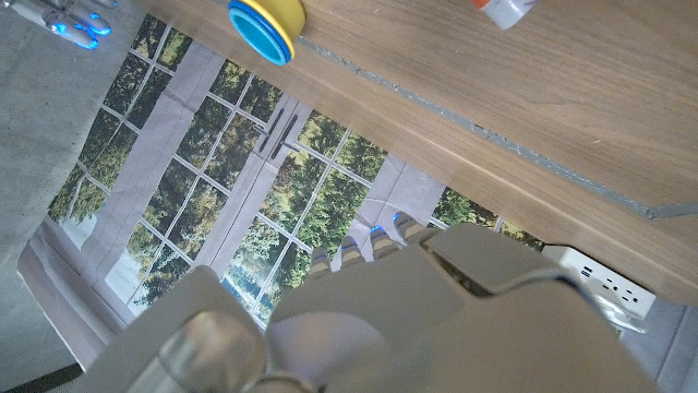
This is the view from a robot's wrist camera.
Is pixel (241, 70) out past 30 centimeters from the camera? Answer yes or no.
yes
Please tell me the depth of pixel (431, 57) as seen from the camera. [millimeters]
239 millimeters
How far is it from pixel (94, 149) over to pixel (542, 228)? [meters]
1.24 meters
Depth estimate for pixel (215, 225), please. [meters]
0.65 meters
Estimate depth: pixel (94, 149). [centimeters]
80 centimeters
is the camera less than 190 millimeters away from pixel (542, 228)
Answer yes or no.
no
